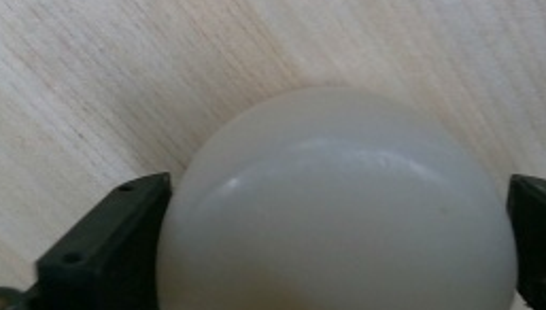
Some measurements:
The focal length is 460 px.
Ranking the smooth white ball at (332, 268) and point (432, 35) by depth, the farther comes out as point (432, 35).
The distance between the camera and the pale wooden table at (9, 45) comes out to 3.9 in.
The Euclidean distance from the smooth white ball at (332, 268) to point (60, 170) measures 2.8 in.
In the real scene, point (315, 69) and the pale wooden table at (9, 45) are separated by 2.5 in, point to point.
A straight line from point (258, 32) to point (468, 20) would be 1.8 in long.
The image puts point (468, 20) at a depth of 3.8 in.
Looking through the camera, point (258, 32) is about 3.9 in away.
